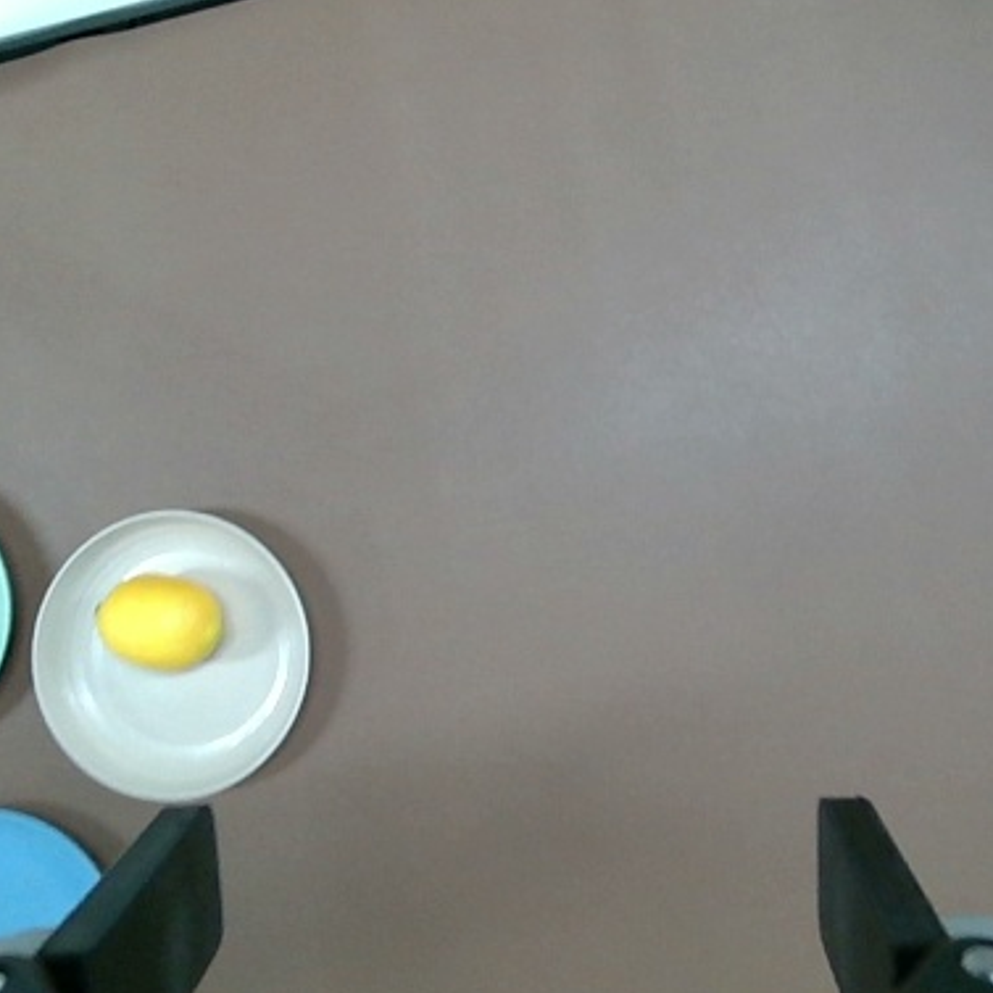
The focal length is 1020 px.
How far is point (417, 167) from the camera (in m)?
0.730
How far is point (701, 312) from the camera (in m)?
0.710
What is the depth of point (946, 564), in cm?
68.9
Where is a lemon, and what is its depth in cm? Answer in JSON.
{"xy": [156, 622], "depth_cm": 66.6}
